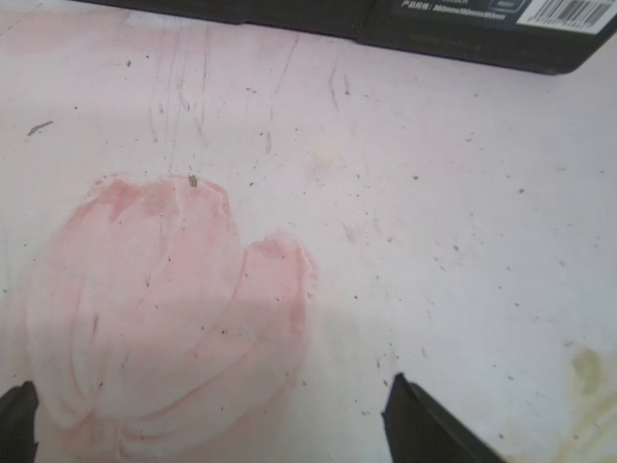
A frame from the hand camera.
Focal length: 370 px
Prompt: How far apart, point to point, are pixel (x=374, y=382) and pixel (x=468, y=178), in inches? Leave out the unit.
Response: 4.2

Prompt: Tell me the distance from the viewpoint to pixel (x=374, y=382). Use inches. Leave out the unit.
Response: 5.7

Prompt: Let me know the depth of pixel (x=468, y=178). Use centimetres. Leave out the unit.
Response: 20.1

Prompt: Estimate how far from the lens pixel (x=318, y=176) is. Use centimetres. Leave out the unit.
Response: 18.1

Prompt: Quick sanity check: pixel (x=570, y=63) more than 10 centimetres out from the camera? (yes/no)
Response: yes

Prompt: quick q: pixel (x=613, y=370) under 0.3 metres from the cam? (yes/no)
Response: yes

